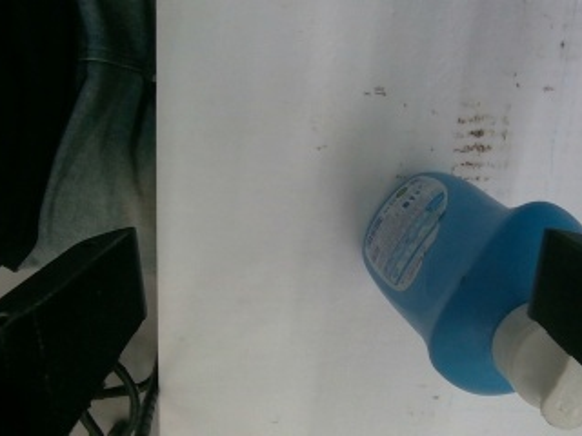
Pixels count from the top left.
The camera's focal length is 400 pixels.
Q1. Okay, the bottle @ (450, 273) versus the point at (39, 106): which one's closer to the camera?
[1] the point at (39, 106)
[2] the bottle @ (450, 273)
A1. [2]

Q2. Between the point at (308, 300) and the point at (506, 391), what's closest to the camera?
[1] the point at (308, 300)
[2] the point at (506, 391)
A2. [2]

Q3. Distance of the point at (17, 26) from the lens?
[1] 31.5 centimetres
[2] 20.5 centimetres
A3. [1]

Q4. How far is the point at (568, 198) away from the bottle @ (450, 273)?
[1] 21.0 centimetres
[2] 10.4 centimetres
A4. [1]

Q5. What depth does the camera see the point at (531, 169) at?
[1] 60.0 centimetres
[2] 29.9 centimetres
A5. [2]

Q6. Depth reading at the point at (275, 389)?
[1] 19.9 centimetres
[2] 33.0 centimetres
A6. [2]

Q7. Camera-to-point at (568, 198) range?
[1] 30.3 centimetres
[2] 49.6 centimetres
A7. [1]

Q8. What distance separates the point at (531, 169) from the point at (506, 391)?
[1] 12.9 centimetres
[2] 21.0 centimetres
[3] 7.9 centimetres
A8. [2]

